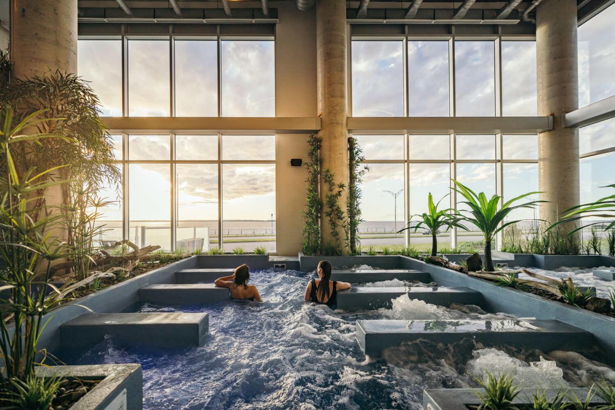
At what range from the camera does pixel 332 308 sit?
3.52 metres

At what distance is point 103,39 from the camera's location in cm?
742

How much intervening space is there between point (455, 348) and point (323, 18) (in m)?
7.06

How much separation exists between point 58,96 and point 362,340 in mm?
4609

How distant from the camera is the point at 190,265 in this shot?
5.71 meters

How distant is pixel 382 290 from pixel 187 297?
257cm

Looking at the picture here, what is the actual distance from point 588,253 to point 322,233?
228 inches

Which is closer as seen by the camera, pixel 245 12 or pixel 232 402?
pixel 232 402

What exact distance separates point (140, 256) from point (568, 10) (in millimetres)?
10872

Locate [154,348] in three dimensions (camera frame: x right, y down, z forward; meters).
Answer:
(-1.34, 1.26, 2.41)

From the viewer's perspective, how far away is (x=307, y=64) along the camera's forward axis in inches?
294

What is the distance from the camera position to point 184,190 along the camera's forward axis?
763cm

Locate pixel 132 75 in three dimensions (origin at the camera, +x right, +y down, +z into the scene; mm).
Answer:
(-4723, -3501, 7383)

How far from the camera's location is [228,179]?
7719mm

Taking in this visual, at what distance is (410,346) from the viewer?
2.18m

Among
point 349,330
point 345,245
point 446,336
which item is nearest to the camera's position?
point 446,336

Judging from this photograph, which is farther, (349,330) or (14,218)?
(349,330)

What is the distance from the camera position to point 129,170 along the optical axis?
7457mm

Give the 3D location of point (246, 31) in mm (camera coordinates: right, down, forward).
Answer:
(-1661, -4754, 7492)

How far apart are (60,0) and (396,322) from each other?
601 cm

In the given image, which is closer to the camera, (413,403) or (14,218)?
(14,218)

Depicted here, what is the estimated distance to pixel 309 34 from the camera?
292 inches

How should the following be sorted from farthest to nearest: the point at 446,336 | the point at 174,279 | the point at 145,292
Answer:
the point at 174,279
the point at 145,292
the point at 446,336
